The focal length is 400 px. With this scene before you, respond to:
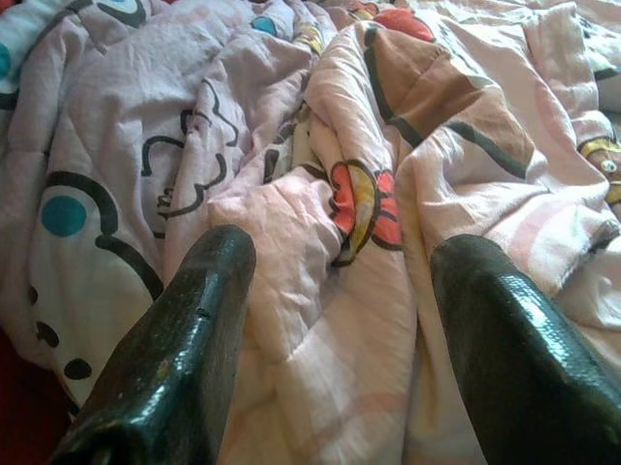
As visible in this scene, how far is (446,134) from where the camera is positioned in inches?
10.45

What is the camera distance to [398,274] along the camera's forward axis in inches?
9.19

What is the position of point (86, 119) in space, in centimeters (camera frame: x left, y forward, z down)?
(14.8, 26.2, -7.5)

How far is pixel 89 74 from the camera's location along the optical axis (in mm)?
269

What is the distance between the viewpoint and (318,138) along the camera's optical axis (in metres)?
0.284

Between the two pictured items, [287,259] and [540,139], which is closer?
[287,259]

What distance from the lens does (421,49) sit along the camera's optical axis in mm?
320

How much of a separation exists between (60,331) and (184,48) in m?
0.233

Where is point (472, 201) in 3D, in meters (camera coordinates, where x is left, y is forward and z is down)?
(-0.099, 0.237, -0.019)

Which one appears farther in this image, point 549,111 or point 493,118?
point 549,111

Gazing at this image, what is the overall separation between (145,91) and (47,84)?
6.1cm

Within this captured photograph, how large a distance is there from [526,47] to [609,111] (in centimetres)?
11.8

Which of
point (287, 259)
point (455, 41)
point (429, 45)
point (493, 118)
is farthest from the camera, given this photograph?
point (455, 41)

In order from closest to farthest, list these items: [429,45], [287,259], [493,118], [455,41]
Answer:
[287,259], [493,118], [429,45], [455,41]

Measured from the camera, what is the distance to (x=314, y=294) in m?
0.228

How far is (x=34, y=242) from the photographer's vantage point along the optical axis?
0.261m

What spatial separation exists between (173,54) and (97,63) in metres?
0.055

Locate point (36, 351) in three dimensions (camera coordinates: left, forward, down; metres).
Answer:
(0.213, 0.307, 0.093)

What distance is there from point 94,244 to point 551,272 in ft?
0.897

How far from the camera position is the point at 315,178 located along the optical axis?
273 millimetres

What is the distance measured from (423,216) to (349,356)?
94 millimetres

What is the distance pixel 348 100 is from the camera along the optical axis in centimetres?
28.7

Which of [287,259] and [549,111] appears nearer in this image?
[287,259]
